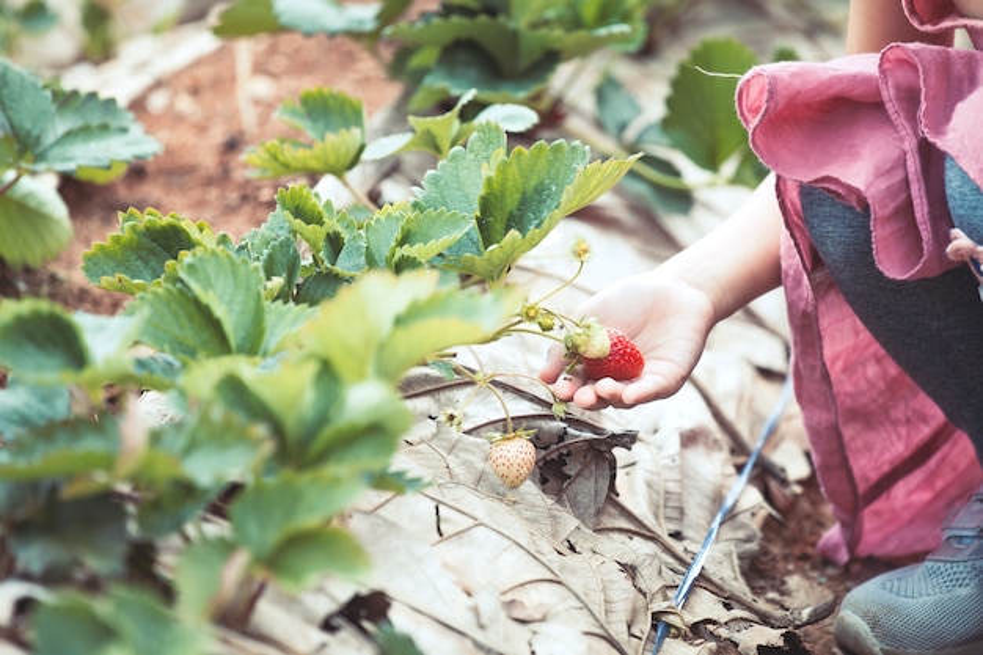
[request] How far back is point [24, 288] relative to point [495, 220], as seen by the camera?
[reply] 31.9 centimeters
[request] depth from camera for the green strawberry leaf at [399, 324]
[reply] 83.1 centimeters
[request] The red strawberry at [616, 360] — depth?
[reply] 101.5 centimeters
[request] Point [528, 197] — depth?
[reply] 102.2 centimeters
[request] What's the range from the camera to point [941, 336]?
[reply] 108.3 centimeters
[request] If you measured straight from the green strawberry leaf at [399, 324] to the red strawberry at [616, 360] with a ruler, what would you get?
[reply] 21.4 centimeters
